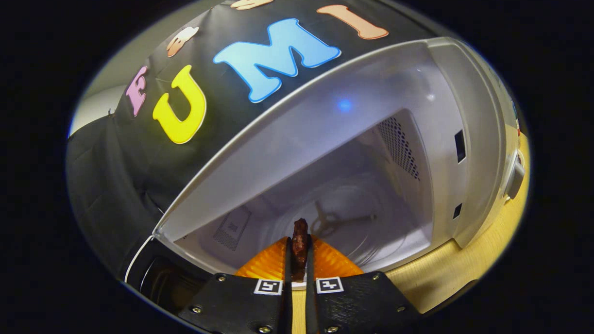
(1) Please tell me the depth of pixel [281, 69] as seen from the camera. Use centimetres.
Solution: around 40.2 centimetres
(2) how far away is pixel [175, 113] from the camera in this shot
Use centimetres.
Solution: around 46.3 centimetres
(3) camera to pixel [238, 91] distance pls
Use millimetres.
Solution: around 437 millimetres
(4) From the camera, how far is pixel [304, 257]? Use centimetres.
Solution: around 10.0 centimetres
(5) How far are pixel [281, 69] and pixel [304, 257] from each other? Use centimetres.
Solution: around 52.3 centimetres
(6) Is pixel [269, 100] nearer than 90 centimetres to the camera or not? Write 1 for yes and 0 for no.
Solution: 1
